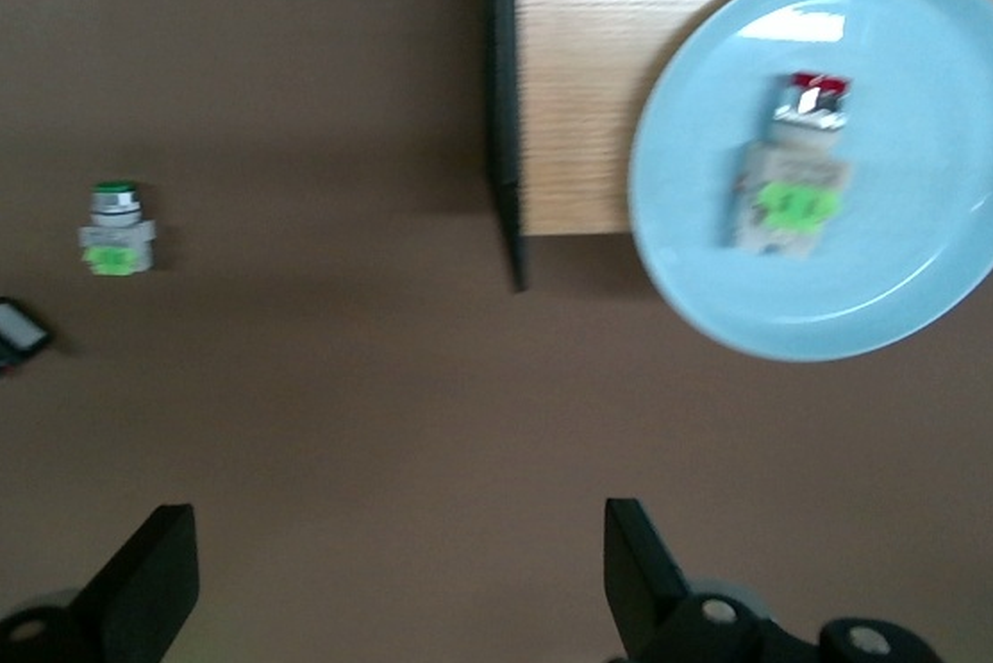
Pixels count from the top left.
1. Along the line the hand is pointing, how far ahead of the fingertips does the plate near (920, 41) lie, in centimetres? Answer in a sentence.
That'd be 16.2 cm.
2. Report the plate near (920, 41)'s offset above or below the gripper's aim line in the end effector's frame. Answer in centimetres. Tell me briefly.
Should be 14.6 cm up.
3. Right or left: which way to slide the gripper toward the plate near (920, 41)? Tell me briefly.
Going by the photo, right.
